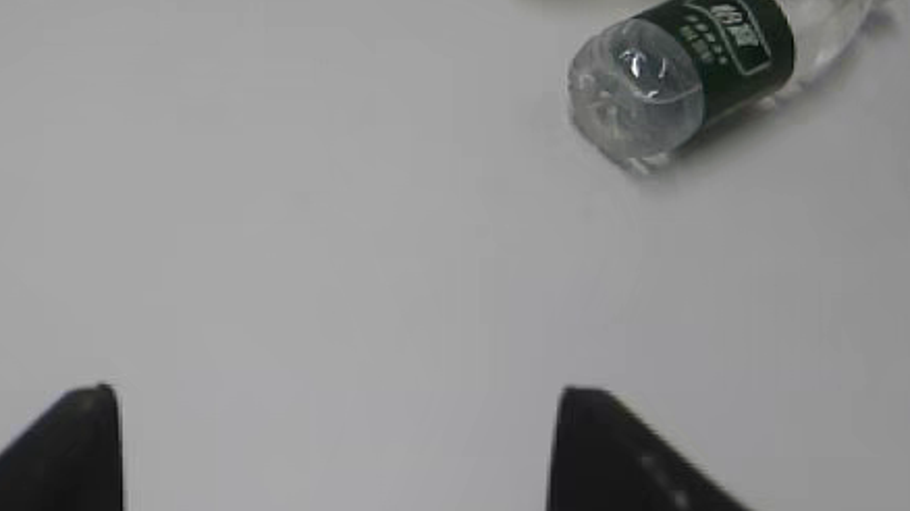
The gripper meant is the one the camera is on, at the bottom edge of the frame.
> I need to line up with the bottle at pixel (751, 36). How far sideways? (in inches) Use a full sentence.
I need to move sideways to line up with the bottle at pixel (751, 36), and the move is 6.9 in right.
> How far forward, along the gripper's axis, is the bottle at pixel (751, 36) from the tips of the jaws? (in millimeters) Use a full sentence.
In the pointing direction, the distance still to close between the jaws and the bottle at pixel (751, 36) is 319 mm.
